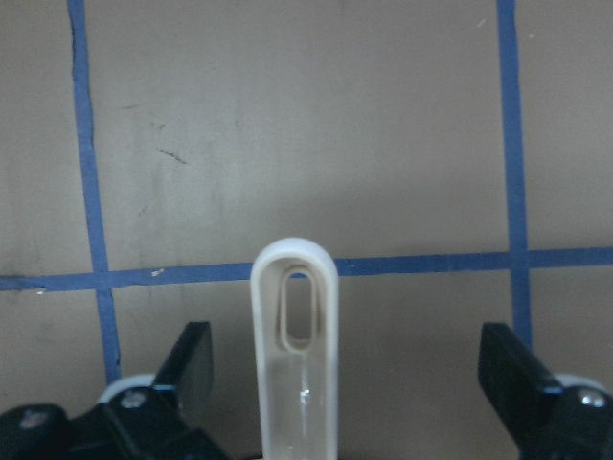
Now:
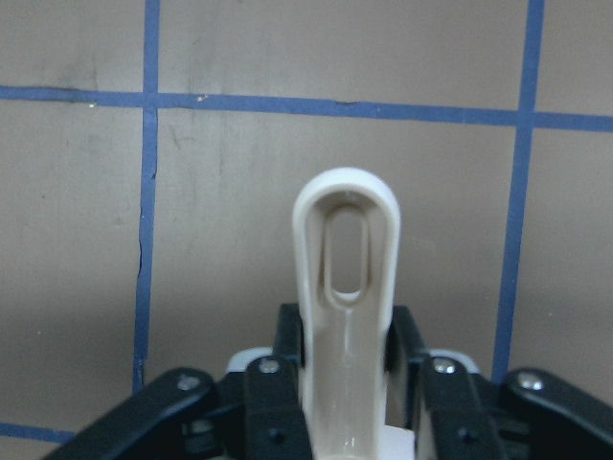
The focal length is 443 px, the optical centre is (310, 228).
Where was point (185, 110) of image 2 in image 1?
[141, 288]
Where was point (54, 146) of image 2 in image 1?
[7, 339]
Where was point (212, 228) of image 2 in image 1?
hidden
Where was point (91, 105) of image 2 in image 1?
[39, 292]
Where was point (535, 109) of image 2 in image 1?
[529, 248]
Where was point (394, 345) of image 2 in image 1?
on the gripper
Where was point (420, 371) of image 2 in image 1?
on the gripper
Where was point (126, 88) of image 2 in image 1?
[75, 270]
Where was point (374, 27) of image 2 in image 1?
[336, 175]
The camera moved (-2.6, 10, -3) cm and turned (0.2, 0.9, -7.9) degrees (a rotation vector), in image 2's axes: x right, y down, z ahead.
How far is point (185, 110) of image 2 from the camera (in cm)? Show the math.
Match in image 1: (141, 288)
Lens distortion: small
Without the rotation = (141, 288) rotated by (-0.2, -0.9, 7.9) degrees = (126, 266)
Parallax in y = 266 - 110 = 156 px
Pixels from centre = 266 - 228 = 38 px
Depth = (focal length × move down - pixels from centre × move ahead) / parallax = (443 × 10 - 38 × (-3)) / 156 = (4430 - (-114)) / 156 = 4544 / 156 = 29.1 cm
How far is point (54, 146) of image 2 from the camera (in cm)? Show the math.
Match in image 1: (7, 339)
Lens distortion: small
Without the rotation = (7, 339) rotated by (-0.2, -0.9, 7.9) degrees = (-16, 298)
Parallax in y = 298 - 146 = 152 px
Pixels from centre = 298 - 228 = 70 px
Depth = (focal length × move down - pixels from centre × move ahead) / parallax = (443 × 10 - 70 × (-3)) / 152 = (4430 - (-210)) / 152 = 4640 / 152 = 30.5 cm
